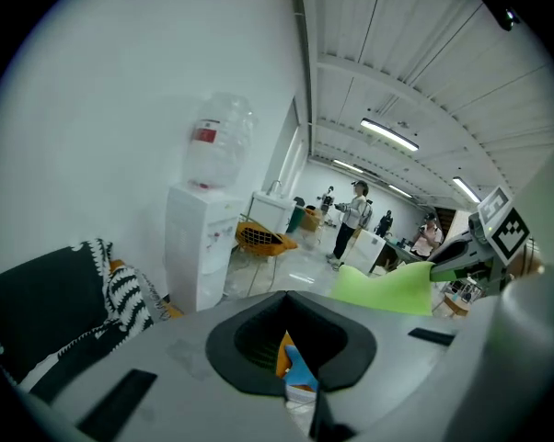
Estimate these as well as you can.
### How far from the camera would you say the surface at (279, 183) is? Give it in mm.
2053 mm

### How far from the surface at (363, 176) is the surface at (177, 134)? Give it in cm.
537.2 cm

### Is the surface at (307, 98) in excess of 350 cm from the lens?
nope

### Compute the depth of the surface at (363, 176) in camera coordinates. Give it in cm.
437.7 cm

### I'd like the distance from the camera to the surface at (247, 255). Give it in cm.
176.0 cm

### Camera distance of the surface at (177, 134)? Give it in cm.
49.5 cm

